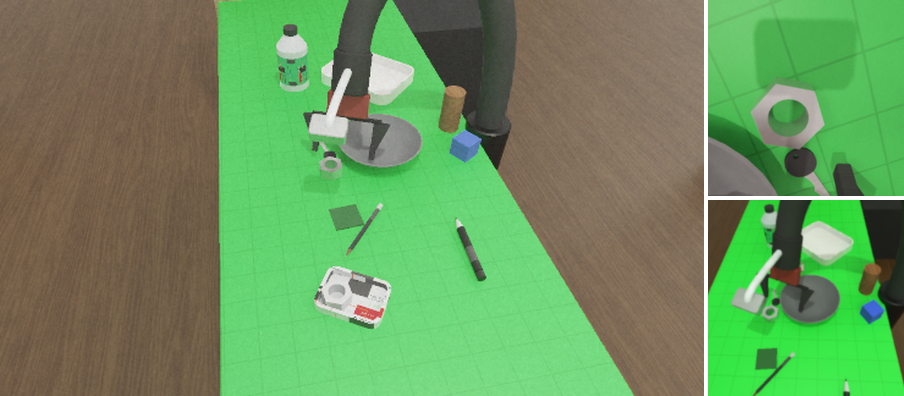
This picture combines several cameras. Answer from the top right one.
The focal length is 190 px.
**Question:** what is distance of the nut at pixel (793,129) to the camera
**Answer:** about 12.5 centimetres

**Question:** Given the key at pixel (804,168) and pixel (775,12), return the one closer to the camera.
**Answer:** pixel (775,12)

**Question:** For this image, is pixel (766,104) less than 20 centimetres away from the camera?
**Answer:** yes

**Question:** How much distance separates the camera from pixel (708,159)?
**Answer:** about 13.1 centimetres

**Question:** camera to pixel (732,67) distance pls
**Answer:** about 11.8 centimetres

